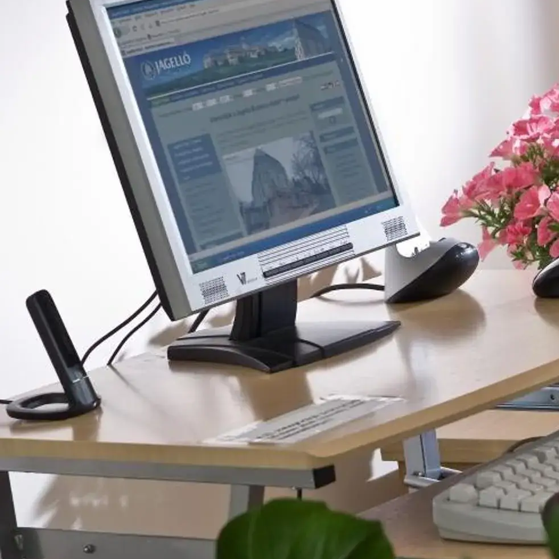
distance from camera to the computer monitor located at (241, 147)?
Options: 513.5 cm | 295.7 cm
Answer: 295.7 cm
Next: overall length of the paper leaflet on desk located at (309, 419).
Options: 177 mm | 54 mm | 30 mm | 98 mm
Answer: 177 mm
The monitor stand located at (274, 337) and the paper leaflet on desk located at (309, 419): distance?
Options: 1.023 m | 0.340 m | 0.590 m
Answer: 0.340 m
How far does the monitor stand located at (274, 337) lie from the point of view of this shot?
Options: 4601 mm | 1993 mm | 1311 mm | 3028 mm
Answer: 3028 mm
